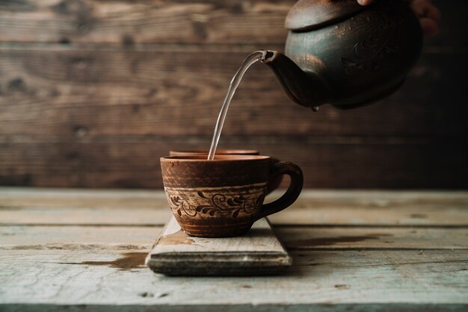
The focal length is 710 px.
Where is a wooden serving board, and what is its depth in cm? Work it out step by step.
Position in the image: (218, 254)
Opposite edges: (148, 254), (287, 254)
Size in the image = 287 - 148 = 139 px
Physical size ≈ 10.0 cm
Depth = focal length × physical size / size in the image = 710 × 10.0 / 139 = 51.1 cm
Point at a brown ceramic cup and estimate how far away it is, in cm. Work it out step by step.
Position in the image: (225, 191)
Opposite edges: (167, 195), (301, 186)
Size in the image = √((301 - 167)² + (195 - 186)²) = 134 px
Physical size ≈ 10.3 cm
Depth = focal length × physical size / size in the image = 710 × 10.3 / 134 = 54.6 cm
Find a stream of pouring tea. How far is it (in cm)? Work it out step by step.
Position in the image: (229, 98)
Opposite edges: (208, 159), (256, 51)
Size in the image = √((256 - 208)² + (159 - 51)²) = 118 px
Physical size ≈ 10.2 cm
Depth = focal length × physical size / size in the image = 710 × 10.2 / 118 = 61.4 cm
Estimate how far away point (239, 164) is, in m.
0.536
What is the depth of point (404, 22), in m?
0.608
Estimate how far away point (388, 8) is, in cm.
60.3
